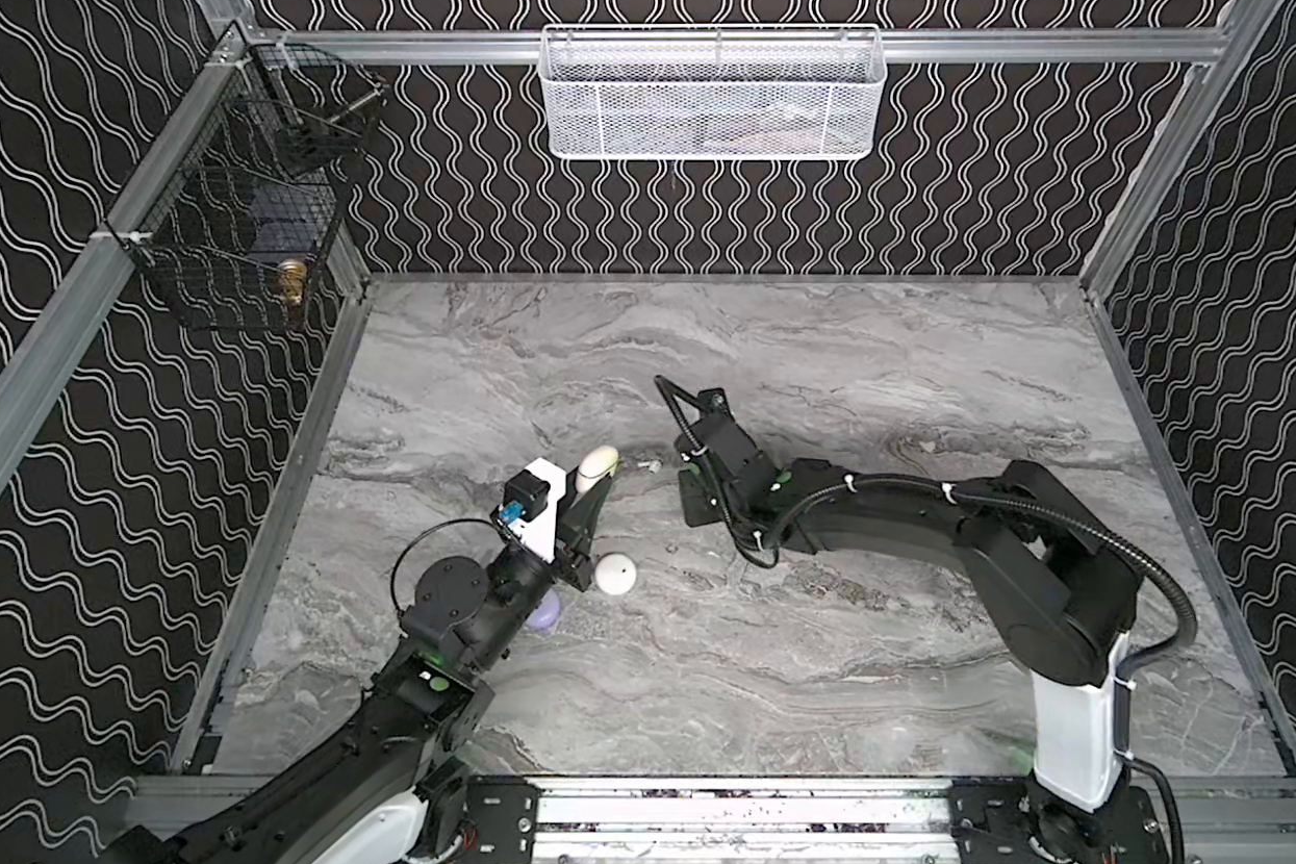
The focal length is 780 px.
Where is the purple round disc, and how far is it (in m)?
(547, 614), 0.878 m
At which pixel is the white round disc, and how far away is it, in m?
(616, 575), 0.904 m
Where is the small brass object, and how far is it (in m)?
(291, 270), 0.838 m
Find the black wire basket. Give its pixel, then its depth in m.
(253, 200), 0.924 m
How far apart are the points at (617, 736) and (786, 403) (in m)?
0.479
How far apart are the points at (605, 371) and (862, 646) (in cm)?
49.9
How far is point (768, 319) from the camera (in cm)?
118.0
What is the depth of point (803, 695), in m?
0.841
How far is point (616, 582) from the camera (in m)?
0.906
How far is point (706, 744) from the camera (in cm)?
81.3
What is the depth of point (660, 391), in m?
0.748
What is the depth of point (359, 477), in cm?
100.5
